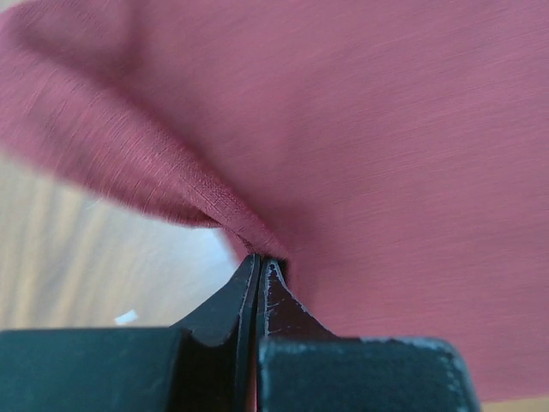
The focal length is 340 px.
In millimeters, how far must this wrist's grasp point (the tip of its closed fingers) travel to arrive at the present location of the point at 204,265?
46

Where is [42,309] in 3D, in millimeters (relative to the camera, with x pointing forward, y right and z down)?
(198, -143, 60)

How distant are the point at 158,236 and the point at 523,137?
0.18 m

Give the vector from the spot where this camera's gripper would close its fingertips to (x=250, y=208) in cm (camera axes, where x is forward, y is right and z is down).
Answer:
(2.0, -0.6, -2.5)

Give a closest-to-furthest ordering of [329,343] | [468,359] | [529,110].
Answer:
[329,343], [529,110], [468,359]

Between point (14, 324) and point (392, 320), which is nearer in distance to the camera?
point (392, 320)

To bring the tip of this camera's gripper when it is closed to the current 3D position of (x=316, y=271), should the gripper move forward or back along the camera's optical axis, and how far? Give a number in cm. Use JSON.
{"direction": "forward", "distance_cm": 2.4}

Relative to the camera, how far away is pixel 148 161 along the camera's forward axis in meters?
0.15

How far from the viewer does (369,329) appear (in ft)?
0.57

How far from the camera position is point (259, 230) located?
16.3 centimetres

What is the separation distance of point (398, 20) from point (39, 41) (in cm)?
15.0

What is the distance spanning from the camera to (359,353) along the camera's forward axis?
0.106 feet

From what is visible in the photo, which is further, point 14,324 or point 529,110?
point 14,324

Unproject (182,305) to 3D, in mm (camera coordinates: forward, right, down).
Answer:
(188, -55, 55)

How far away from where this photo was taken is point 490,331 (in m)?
0.17

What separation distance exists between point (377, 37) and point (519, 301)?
0.471ft

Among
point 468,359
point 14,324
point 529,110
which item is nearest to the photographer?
point 529,110

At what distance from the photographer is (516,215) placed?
0.509 ft

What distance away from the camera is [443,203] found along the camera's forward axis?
0.16 meters

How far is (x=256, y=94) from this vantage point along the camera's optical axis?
0.16 m

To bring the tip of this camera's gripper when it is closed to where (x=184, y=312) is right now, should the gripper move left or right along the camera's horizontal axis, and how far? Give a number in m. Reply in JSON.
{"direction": "left", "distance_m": 0.046}

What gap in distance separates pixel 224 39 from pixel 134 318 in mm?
158

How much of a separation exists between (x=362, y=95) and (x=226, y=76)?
0.06m

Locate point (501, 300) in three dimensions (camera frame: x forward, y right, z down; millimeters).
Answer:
(165, 110, 46)

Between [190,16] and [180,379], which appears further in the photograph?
[190,16]

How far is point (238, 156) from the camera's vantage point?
0.16 meters

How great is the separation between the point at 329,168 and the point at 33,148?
0.13 meters
